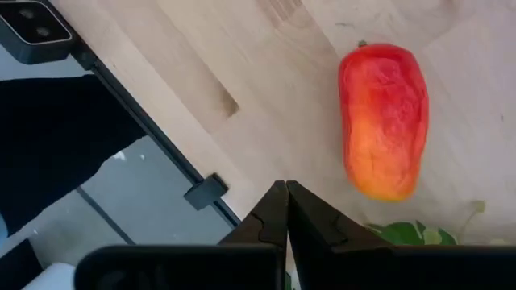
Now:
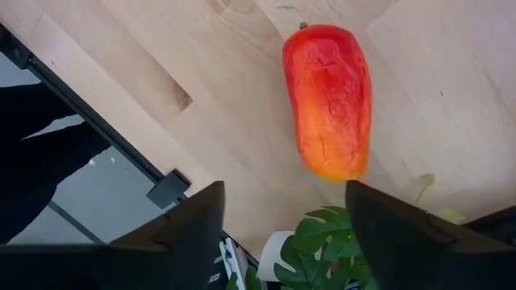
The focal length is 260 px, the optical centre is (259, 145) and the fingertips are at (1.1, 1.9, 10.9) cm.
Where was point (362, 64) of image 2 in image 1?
[421, 86]
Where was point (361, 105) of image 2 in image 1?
[417, 127]
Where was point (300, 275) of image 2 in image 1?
out of view
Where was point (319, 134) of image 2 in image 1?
[370, 152]
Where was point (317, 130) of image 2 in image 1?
[368, 148]
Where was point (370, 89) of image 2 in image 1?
[427, 111]
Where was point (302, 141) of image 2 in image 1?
[351, 157]
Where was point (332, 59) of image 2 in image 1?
[392, 78]
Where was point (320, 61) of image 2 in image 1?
[379, 80]
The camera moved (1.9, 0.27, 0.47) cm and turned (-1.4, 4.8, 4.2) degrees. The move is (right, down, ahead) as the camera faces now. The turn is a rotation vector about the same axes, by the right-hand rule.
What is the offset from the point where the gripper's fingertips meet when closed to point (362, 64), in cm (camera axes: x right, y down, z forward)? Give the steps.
Same point in image 1: (421, 86)
Lens distortion: small
With the camera's turn undone = (421, 86) rotated by (1.4, -4.8, -4.2) degrees = (388, 72)
Disparity in x = 388 − 362 = 26 px
Pixels from centre = 388 − 259 = 129 px
Depth = (focal length × move right − pixels from centre × move ahead) ÷ disparity = (260 × 1.9 − 129 × 0.47) ÷ 26 = (494 − 60.63) ÷ 26 = 433.37 ÷ 26 = 16.7 cm
Right of the camera = (x − centre x) × depth ÷ focal length = (362 − 259) × 16.7 ÷ 260 = 6.6 cm
Down from the camera = (y − centre y) × depth ÷ focal length = (64 − 145) × 16.7 ÷ 260 = -5.2 cm
Offset = (right, down, depth) − fingertips = (6.6, -5.2, 16.7) − (1.1, 1.9, 10.9) = (5.5, -7.1, 5.8) cm
Would the fingertips close on that exact spot? no
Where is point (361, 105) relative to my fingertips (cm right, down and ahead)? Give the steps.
Same point in image 1: (417, 127)
Lens distortion: small
With the camera's turn undone = (417, 127) rotated by (1.4, -4.8, -4.2) degrees = (387, 111)
Disparity in x = 387 − 361 = 26 px
Pixels from centre = 387 − 259 = 128 px
Depth = (focal length × move right − pixels from centre × move ahead) ÷ disparity = (260 × 1.9 − 128 × 0.47) ÷ 26 = (494 − 60.16) ÷ 26 = 433.84 ÷ 26 = 16.7 cm
Right of the camera = (x − centre x) × depth ÷ focal length = (361 − 259) × 16.7 ÷ 260 = 6.6 cm
Down from the camera = (y − centre y) × depth ÷ focal length = (105 − 145) × 16.7 ÷ 260 = -2.6 cm
Offset = (right, down, depth) − fingertips = (6.6, -2.6, 16.7) − (1.1, 1.9, 10.9) = (5.5, -4.5, 5.8) cm
Would the fingertips close on that exact spot? no
